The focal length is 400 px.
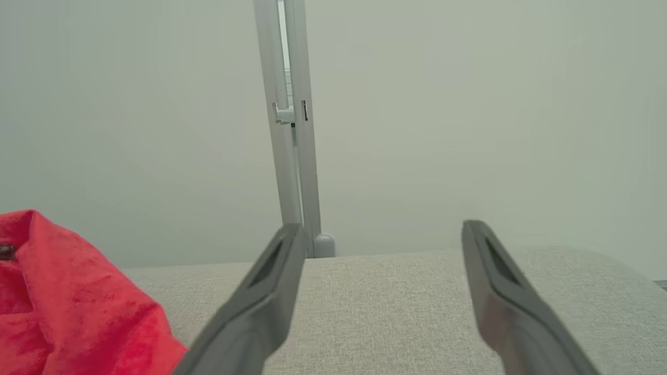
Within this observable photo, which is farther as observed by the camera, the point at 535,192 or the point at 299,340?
the point at 535,192

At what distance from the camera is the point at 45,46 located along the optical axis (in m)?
0.669

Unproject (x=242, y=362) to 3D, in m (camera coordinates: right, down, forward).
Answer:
(-0.017, 0.033, 0.073)

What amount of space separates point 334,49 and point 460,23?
0.218m

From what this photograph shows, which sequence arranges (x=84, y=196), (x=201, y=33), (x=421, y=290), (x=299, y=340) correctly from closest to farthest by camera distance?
(x=299, y=340), (x=421, y=290), (x=201, y=33), (x=84, y=196)

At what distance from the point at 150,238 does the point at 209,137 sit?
9.38 inches

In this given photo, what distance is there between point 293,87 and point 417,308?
472 mm

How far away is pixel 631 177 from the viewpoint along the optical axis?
0.754 m

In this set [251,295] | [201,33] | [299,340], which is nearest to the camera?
[251,295]

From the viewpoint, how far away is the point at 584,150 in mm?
736

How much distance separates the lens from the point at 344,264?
1.520ft

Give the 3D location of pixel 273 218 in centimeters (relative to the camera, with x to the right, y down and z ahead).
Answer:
(-11.3, 6.1, 77.4)

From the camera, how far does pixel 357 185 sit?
0.763m

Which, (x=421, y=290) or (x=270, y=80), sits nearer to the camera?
(x=421, y=290)

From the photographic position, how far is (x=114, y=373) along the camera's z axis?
0.269m

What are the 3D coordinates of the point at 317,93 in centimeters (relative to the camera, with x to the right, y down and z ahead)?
(-2.7, -16.4, 70.5)

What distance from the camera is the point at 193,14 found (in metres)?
0.654

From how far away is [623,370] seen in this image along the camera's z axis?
0.898 ft

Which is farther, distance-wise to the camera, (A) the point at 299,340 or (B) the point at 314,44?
(B) the point at 314,44

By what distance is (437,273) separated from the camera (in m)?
0.424

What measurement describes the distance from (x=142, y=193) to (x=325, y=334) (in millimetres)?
559

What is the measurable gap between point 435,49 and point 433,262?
0.402 meters

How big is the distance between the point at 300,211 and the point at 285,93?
0.738ft
